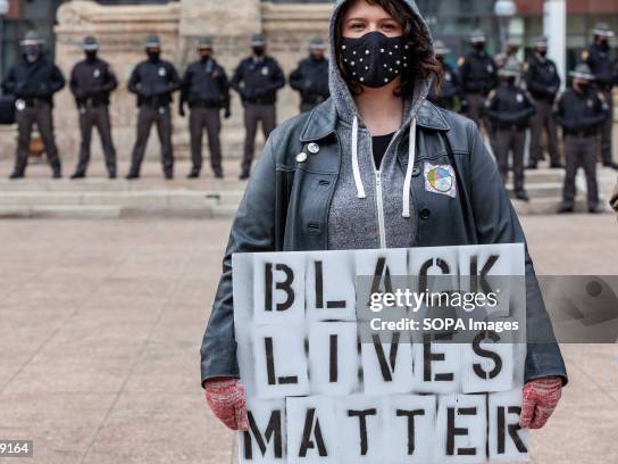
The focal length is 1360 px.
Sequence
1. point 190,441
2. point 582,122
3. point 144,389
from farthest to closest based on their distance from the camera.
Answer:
point 582,122, point 144,389, point 190,441

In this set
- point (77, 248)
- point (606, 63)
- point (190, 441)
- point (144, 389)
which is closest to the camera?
point (190, 441)

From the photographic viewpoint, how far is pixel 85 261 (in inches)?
506

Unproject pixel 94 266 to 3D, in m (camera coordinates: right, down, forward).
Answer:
(-1.96, 0.32, 12.40)

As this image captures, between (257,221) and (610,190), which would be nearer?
(257,221)

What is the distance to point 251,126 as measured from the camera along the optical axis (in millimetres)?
19695

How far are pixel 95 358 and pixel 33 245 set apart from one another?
649cm

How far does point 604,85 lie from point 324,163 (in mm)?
18373

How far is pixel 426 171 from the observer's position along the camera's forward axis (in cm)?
355

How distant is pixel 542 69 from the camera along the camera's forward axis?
831 inches

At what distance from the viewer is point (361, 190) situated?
3523mm

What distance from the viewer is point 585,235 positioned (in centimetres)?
1496

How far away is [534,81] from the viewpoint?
2126cm

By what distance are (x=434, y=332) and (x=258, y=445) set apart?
533mm

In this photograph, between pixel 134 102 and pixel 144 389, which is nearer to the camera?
pixel 144 389

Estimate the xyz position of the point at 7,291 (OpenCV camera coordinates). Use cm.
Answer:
(-241, 48, 1083)

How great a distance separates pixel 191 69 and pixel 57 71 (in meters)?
1.91

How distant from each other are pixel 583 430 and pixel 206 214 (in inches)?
463

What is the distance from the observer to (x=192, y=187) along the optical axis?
18.9m

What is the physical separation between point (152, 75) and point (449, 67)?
4.56 meters

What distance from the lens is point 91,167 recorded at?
2240 cm

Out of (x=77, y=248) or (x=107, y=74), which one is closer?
(x=77, y=248)

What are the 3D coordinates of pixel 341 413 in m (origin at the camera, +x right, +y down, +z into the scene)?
(0.08, 0.46, 3.44)
